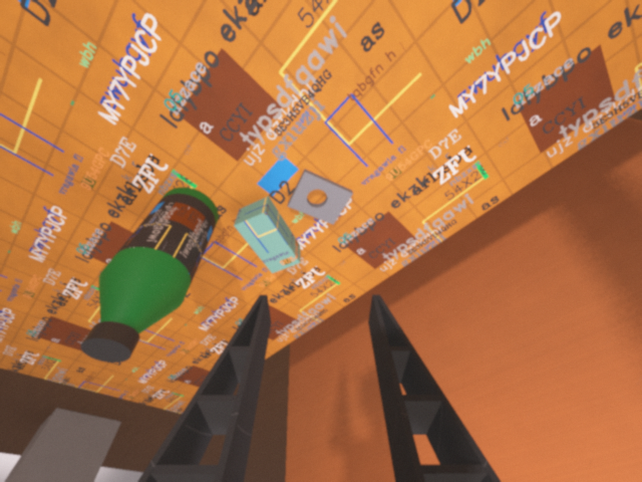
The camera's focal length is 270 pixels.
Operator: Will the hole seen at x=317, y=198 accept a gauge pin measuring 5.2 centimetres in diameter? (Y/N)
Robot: N.
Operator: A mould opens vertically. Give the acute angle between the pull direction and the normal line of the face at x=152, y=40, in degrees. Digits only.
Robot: 0
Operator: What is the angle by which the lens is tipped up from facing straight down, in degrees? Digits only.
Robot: 38
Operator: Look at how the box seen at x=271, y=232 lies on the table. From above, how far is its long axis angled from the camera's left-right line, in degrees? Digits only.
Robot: 66
